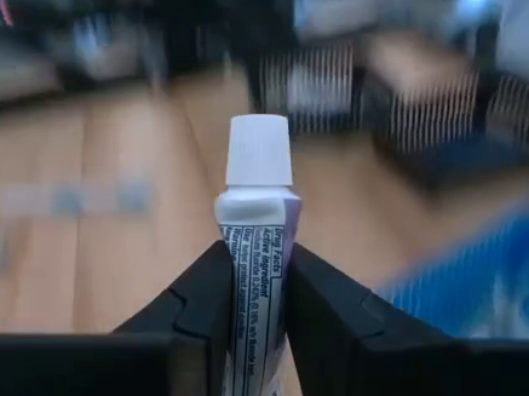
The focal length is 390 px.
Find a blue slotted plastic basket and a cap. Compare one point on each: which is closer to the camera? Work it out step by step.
Blue slotted plastic basket: at (523, 285), depth ≈ 25.4 cm
Cap: at (259, 142), depth ≈ 10.0 cm
Compare the depths: 10.0 < 25.4
Answer: cap
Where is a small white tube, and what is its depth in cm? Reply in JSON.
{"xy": [257, 205], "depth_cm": 9.1}
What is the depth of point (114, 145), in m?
0.442
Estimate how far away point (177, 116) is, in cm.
47.5
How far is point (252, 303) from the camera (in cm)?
9.0
